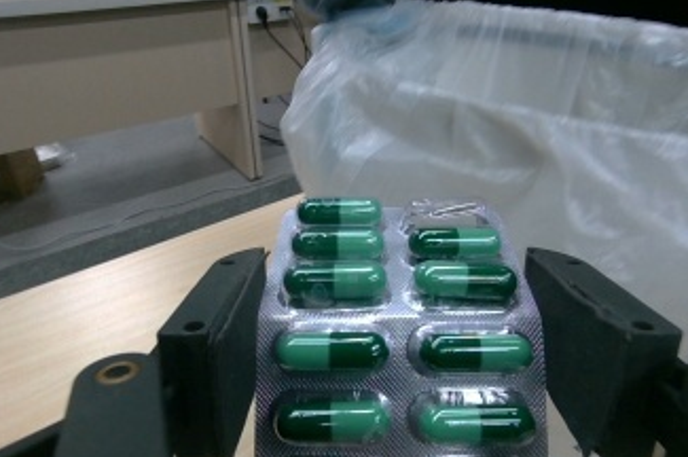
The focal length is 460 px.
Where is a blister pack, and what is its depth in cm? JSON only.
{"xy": [399, 392], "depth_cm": 8.3}
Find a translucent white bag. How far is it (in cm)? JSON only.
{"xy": [682, 199], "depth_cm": 13.0}
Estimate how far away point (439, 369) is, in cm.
8.2
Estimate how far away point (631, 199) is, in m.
0.13
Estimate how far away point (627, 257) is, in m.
0.14
